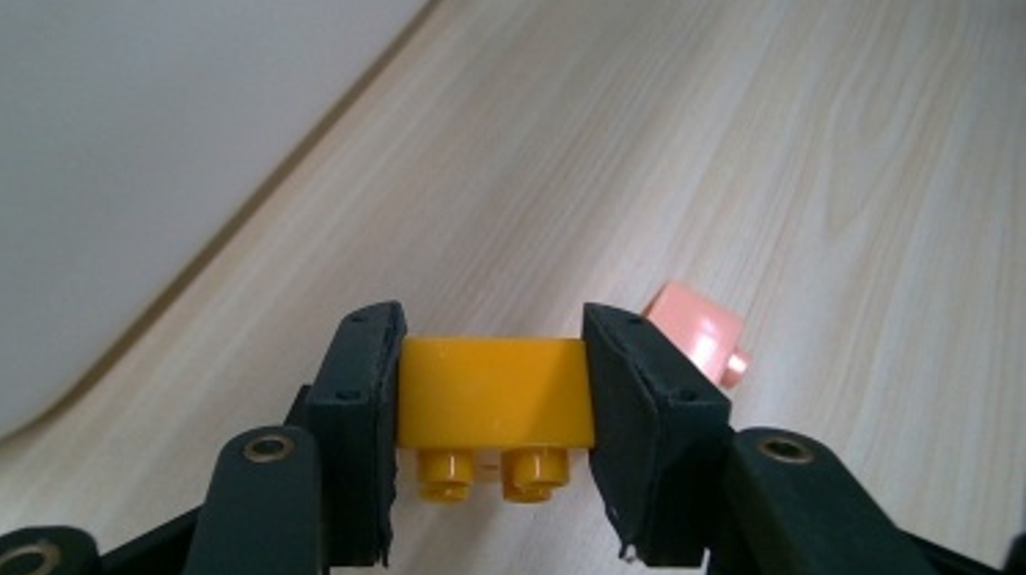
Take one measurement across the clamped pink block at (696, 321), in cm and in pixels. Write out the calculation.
Actual span ≈ 2.6 cm
Edge pixels: (663, 288), (745, 369)
Apparent span = √((745 - 663)² + (369 - 288)²) = 115 px
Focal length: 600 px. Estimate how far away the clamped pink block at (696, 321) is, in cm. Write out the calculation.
Depth = focal length × actual span / apparent span = 600 × 2.6 / 115 = 13.6 cm
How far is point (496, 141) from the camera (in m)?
0.189
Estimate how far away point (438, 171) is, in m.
0.182
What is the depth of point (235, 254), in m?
0.163
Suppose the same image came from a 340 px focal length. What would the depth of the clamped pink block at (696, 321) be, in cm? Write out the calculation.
Depth = focal length × actual span / apparent span = 340 × 2.6 / 115 = 7.7 cm
